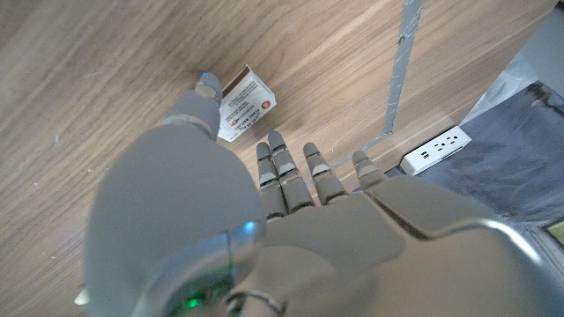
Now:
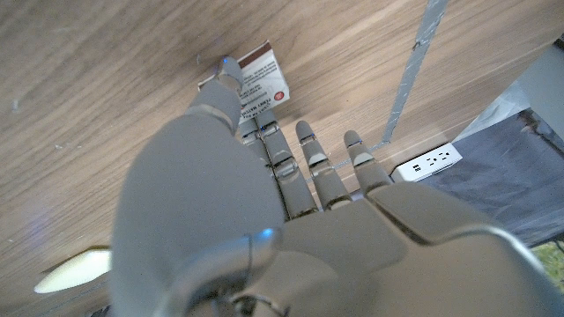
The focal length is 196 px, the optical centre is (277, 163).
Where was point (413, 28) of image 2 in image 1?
[395, 25]
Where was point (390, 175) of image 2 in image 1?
[399, 165]
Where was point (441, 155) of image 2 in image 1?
[448, 139]
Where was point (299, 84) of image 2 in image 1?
[293, 90]
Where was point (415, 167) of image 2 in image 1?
[423, 154]
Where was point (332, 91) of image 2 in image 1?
[326, 92]
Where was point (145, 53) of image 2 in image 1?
[156, 83]
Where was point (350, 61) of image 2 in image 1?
[338, 63]
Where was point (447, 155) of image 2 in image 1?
[455, 138]
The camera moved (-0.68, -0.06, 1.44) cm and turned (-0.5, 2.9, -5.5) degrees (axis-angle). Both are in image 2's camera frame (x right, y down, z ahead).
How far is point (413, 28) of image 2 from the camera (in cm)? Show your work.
Match in image 1: (395, 25)
Lens distortion: small, but non-square pixels can throw off triangulation
Depth by eye: about 15.9 cm
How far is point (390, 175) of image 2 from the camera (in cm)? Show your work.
Match in image 1: (399, 165)
Lens distortion: small
Corrected for the turn = (399, 165) rotated by (0.5, -2.9, 5.5) degrees = (385, 174)
Parallax in x = 385 - 390 = -5 px, too small to triangulate
Depth by eye: about 57.8 cm
